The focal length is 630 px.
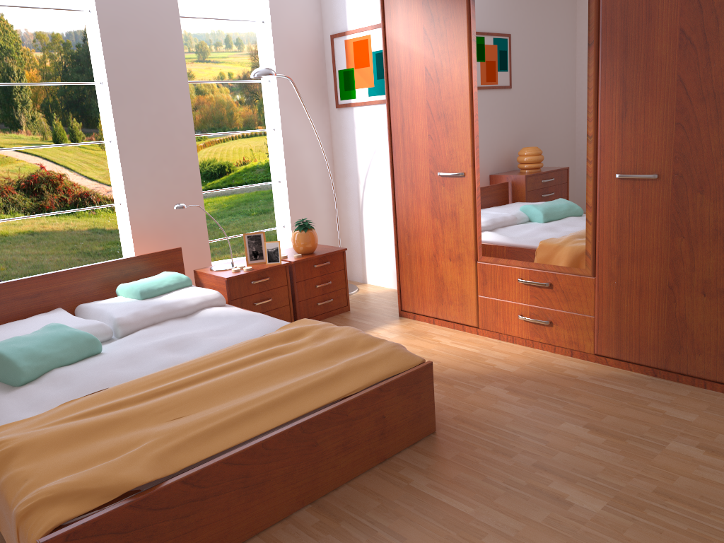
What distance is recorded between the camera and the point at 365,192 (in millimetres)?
4654

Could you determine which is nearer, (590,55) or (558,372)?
(590,55)

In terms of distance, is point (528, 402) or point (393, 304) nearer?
point (528, 402)

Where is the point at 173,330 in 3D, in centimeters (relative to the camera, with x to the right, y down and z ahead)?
(-91, 29, 303)

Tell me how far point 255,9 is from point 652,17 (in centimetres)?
280

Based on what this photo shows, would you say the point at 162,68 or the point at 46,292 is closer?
the point at 46,292

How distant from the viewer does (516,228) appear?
3.21 metres

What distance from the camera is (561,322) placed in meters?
3.14

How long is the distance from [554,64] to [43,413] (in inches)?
100

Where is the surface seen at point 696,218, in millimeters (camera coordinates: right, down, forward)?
(1371, -219, 2567)

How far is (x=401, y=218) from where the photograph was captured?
379cm

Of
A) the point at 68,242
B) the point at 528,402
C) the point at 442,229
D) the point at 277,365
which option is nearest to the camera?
the point at 277,365

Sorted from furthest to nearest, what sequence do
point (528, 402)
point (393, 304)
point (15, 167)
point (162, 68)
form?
point (15, 167) > point (393, 304) > point (162, 68) > point (528, 402)

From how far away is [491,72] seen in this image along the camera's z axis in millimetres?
3124

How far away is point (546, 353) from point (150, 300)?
81.1 inches

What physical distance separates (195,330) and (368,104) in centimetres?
219

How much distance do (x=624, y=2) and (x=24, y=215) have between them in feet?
15.8

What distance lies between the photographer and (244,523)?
1894 mm

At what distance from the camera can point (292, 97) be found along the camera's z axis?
4.50 m

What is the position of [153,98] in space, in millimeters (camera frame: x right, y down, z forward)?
(-1270, -1051, 3811)

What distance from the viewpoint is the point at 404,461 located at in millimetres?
2290

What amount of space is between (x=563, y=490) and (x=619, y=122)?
1.58 metres

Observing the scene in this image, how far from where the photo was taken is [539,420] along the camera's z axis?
99.3 inches
